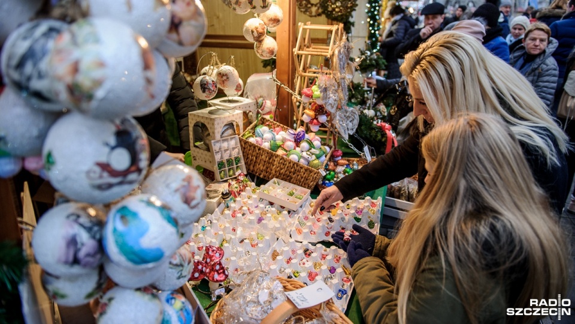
> Give me the direct distance from the white paper tag at (311,295) to the blonde woman at (458,92). (in meters)
Around 0.69 m, point to point.
> In the real world, how long is the white paper tag at (311,295) (meters)?
My estimate is 0.10 m.
> What's the distance between the ornament display tray at (284,194) and the woven basket at (277,162) (meters)?
~0.17 m
> Any idea how wide the blonde woman at (458,92) is (meters)?
0.47 m or so.
> Camera distance of the white paper tag at (311,295) (meters)?
Roughly 1.09 m.
